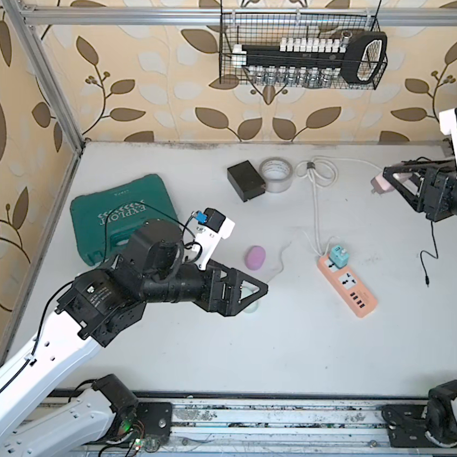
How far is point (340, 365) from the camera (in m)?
0.826
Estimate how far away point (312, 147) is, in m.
1.219
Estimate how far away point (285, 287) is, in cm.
95.1
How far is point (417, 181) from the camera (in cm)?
57.9
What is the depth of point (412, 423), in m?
0.734
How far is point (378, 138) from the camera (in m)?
1.258
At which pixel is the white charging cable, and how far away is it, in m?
(302, 243), 0.998 m
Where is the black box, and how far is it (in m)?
(249, 184), 1.079 m
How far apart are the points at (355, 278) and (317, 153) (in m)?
0.427
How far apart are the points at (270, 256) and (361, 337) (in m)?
0.271
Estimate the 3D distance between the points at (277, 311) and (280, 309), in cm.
0.9
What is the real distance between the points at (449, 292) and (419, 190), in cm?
53.1
